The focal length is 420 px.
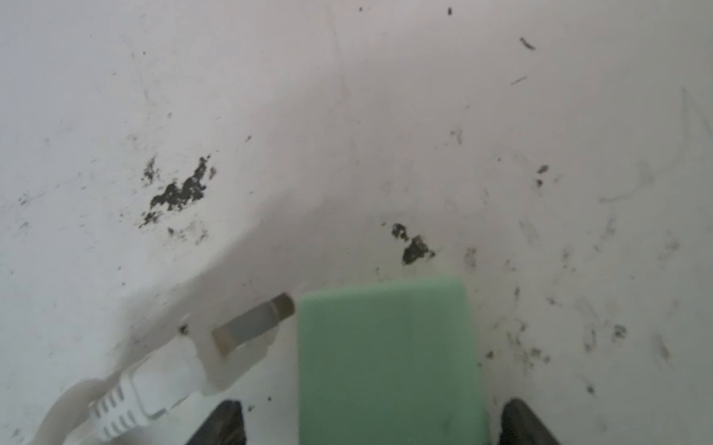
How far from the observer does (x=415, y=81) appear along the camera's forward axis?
12.7cm

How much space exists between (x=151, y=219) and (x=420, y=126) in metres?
0.094

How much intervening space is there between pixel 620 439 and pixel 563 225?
49 mm

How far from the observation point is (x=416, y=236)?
4.76 inches

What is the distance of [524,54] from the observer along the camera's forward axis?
0.120 m

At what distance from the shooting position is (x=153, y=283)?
13.9cm

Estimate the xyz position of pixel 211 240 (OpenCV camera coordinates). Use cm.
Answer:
(-4.6, 0.5, 13.7)

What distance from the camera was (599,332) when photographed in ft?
0.350

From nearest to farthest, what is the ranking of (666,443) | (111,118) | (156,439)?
(666,443)
(156,439)
(111,118)

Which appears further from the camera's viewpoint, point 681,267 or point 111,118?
point 111,118

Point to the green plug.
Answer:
(389,364)

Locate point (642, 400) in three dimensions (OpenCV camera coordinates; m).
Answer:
(0.069, 0.040, 0.103)

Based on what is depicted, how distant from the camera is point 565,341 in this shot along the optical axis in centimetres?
10.8

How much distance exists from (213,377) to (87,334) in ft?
0.222

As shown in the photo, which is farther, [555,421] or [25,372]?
[25,372]

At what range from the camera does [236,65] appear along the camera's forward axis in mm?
144

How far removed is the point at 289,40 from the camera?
140mm
